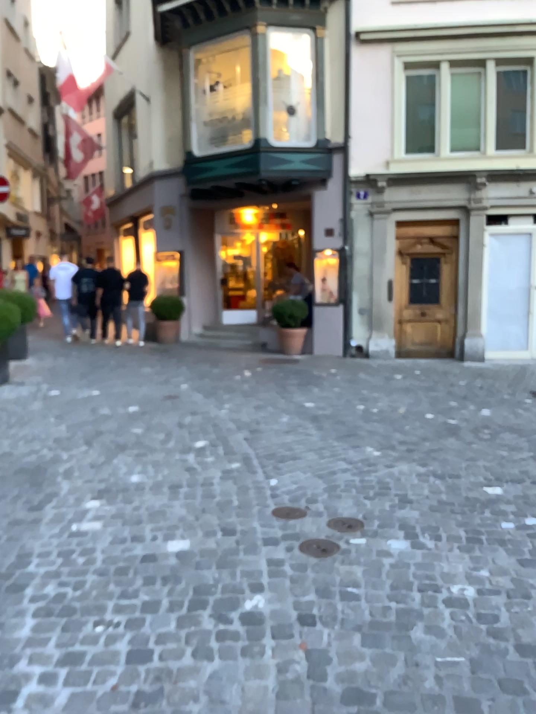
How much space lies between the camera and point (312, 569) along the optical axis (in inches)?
107

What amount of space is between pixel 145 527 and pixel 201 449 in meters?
1.53

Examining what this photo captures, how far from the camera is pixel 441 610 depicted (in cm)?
234

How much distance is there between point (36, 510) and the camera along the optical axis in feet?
11.3

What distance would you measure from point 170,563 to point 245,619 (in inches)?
23.3

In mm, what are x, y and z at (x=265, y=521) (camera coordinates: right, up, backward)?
(-9, -929, -3258)

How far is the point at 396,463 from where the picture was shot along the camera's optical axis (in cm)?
425

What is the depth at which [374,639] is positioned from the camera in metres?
2.17

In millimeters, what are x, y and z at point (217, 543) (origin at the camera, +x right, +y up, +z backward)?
(-242, -961, -2982)

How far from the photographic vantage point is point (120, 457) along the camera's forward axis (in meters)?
4.51

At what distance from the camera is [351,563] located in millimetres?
2750

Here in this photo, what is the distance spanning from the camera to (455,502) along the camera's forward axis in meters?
3.47

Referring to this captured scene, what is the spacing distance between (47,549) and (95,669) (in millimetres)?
1045

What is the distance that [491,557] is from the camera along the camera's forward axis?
9.06ft

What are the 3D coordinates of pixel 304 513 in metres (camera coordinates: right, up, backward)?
(0.21, -0.92, -3.37)

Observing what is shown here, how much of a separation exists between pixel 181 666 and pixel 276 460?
2412mm
